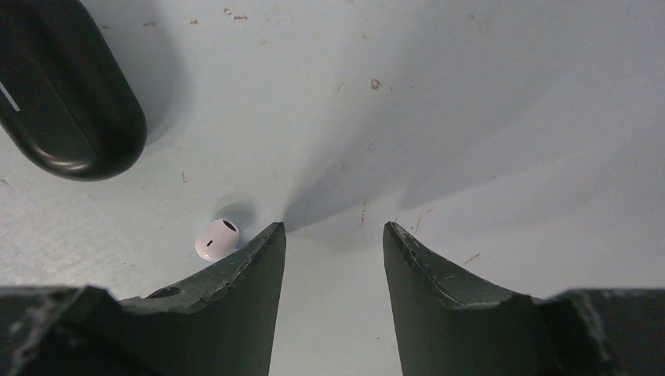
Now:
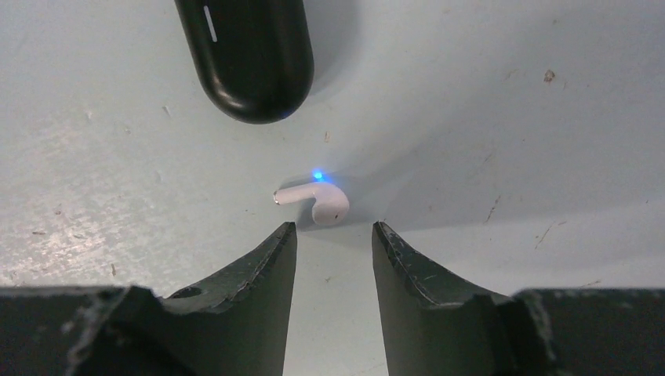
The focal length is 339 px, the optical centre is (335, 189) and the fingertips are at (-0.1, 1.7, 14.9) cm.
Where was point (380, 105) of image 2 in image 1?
[228, 138]
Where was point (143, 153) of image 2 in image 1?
out of view
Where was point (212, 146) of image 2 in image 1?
[69, 209]
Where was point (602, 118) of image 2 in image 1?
[433, 112]
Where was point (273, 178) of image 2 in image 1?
[143, 226]
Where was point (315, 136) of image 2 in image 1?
[173, 178]
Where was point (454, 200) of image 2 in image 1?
[325, 210]
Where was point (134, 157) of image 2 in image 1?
out of view
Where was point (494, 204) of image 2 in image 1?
[363, 207]
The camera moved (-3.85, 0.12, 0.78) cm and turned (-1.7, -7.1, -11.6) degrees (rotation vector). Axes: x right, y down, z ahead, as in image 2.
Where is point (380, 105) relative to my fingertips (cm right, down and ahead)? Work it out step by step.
Match in image 1: (228, 138)
Lens distortion: small
With the camera's turn undone = (228, 138) rotated by (1.7, 7.1, 11.6) degrees = (285, 113)
Disparity in x = 285 − 380 = -95 px
Pixels from centre = 285 − 335 = -50 px
Depth = (focal length × move right − pixels from centre × move ahead) / disparity = (339 × (-3.85) − (-50) × 0.78) / (-95) = (-1305.15 − (-39)) / (-95) = -1266.15 / (-95) = 13.3 cm
Right of the camera = (x − centre x) × depth / focal length = (380 − 335) × 13.3 / 339 = 1.8 cm
Down from the camera = (y − centre y) × depth / focal length = (105 − 189) × 13.3 / 339 = -3.3 cm
From the fingertips = (right, down, depth) − fingertips = (1.8, -3.3, 13.3) − (-0.1, 1.7, 14.9) = (1.9, -5.0, -1.6) cm
Between the fingers? no
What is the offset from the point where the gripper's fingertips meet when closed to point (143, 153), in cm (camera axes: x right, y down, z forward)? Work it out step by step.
Match in image 1: out of view, so can't triangulate
Estimated depth ≈ 14.2 cm
Right of the camera = (x − centre x) × depth / focal length = (143 − 335) × 14.2 / 339 = -8.0 cm
Down from the camera = (y − centre y) × depth / focal length = (153 − 189) × 14.2 / 339 = -1.5 cm
From the fingertips = (right, down, depth) − fingertips = (-8.0, -1.5, 14.2) − (-0.1, 1.7, 14.9) = (-7.9, -3.2, -0.7) cm
Between the fingers? no
